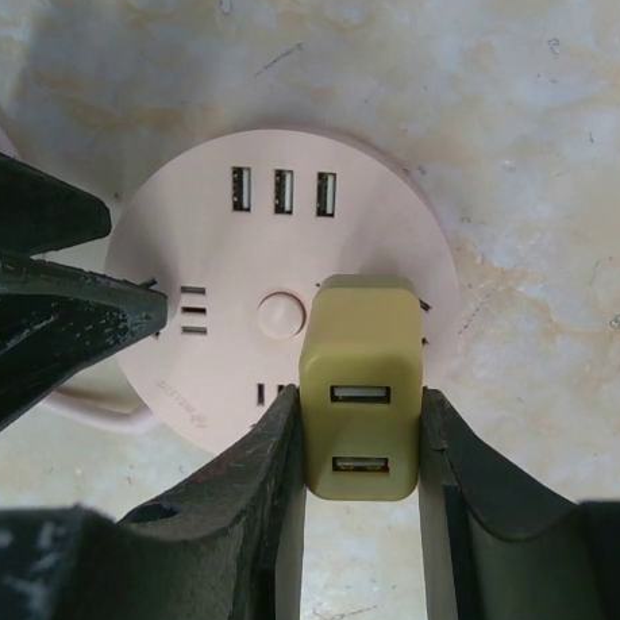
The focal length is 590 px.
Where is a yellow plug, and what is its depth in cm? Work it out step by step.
Position in the image: (359, 361)
Opposite edges: (300, 388), (420, 388)
Size in the image = 420 - 300 = 120 px
True size ~ 2.5 cm
Distance = focal length * true size / size in the image = 590 * 2.5 / 120 = 12.3 cm
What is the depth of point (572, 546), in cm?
4.1
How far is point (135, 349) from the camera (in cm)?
17.9
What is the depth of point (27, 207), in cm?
16.2
